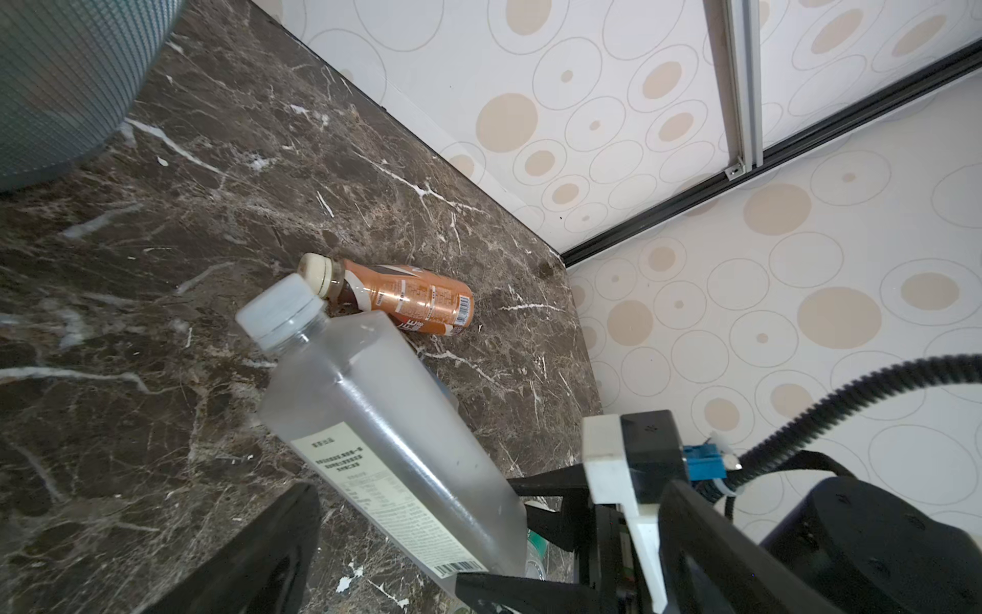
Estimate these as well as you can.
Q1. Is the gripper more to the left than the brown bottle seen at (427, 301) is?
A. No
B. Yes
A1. A

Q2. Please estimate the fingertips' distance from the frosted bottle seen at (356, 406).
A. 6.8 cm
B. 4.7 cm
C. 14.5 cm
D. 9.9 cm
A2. A

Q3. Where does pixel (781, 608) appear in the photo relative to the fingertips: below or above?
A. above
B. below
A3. B

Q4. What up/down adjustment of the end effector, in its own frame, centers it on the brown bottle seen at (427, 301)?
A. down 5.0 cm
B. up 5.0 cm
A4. A

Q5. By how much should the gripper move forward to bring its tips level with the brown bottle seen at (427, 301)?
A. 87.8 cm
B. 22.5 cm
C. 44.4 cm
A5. B

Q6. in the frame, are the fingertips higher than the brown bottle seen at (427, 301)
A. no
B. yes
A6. A

